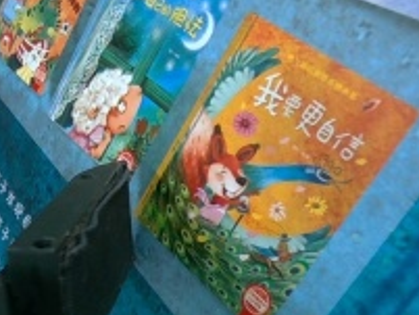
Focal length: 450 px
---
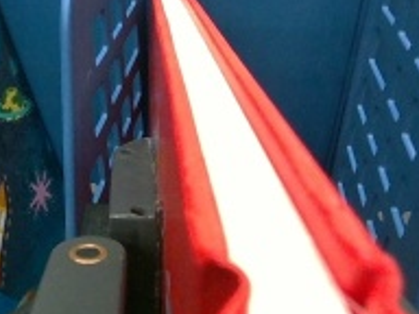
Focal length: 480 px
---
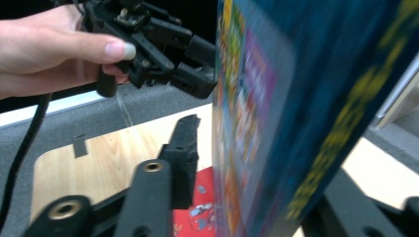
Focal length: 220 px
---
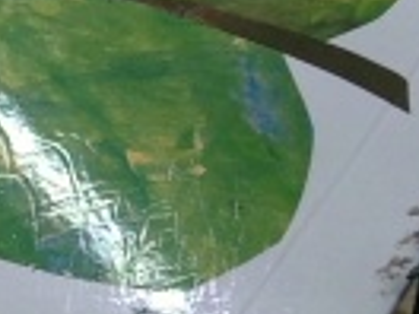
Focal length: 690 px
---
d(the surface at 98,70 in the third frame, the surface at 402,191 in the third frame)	49 cm
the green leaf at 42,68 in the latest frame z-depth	10 cm
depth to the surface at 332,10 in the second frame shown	18 cm
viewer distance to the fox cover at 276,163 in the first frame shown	10 cm
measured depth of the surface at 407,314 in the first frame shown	8 cm
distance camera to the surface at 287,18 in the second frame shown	18 cm
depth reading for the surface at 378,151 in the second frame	15 cm
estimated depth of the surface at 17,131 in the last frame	9 cm
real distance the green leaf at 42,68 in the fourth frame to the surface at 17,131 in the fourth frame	1 cm
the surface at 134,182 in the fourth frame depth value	9 cm
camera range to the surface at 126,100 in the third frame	153 cm
